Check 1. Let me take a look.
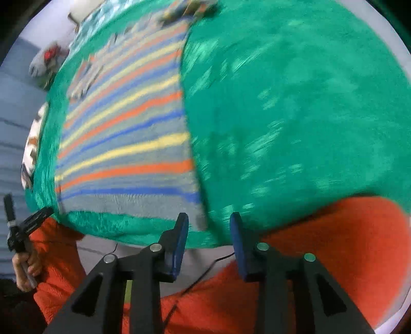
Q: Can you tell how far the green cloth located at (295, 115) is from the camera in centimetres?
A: 12 cm
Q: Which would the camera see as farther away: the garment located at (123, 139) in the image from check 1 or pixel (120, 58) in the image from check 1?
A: Pixel (120, 58) in the image from check 1
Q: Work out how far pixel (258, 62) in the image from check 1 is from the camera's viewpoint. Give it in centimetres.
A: 13 cm
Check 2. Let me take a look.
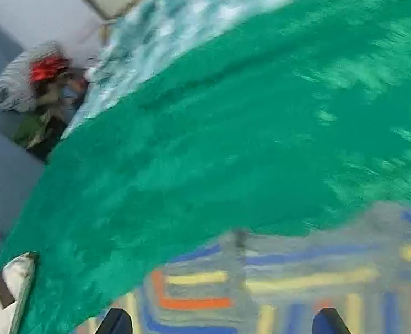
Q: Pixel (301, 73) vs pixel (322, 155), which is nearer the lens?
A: Pixel (322, 155)
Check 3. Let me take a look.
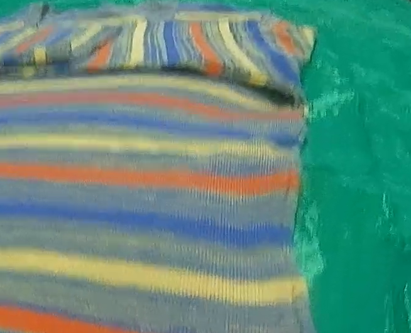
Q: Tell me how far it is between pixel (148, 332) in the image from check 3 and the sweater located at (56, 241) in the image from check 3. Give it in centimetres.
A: 6 cm
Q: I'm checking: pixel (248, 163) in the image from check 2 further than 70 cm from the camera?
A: No
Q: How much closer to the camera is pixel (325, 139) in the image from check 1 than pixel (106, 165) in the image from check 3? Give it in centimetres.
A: 9 cm
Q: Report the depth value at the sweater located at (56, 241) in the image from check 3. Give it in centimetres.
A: 16 cm
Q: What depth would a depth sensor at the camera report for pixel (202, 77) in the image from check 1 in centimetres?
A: 15 cm
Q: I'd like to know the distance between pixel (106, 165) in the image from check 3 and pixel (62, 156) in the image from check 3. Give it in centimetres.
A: 3 cm
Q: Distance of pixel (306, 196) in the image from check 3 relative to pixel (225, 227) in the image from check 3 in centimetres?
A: 5 cm
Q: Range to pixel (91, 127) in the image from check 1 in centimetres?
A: 21 cm
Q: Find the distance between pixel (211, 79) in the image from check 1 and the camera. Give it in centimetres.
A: 14 cm
